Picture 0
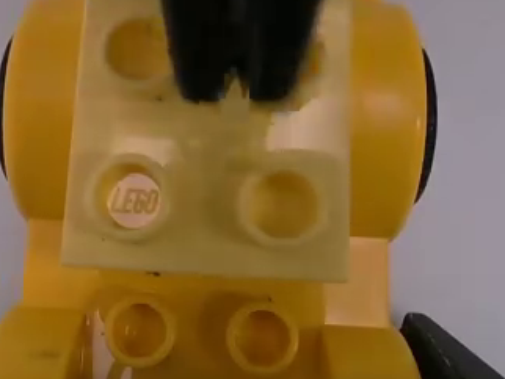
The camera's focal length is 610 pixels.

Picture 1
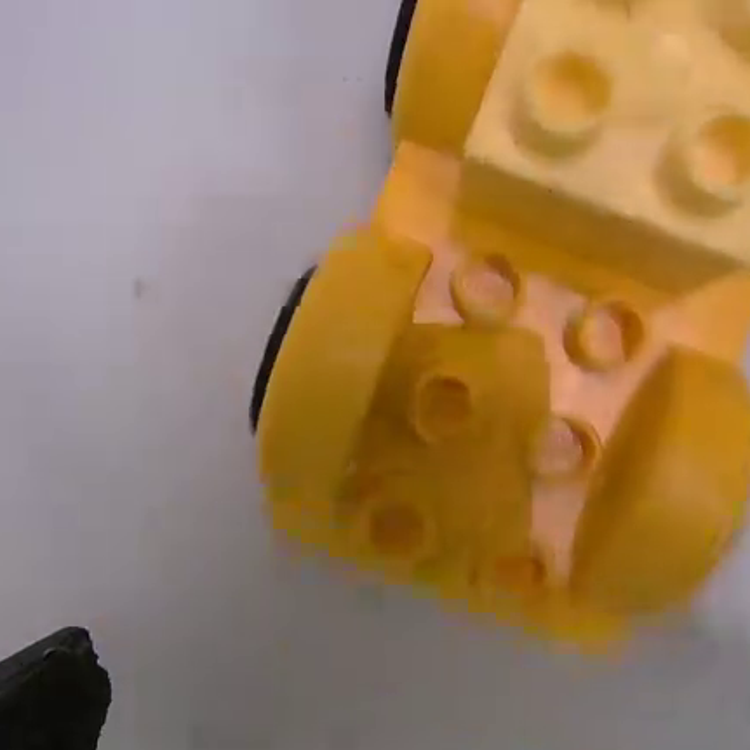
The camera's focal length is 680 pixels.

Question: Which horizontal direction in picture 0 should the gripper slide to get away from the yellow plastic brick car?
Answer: Right

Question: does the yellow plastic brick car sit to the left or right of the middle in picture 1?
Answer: Right

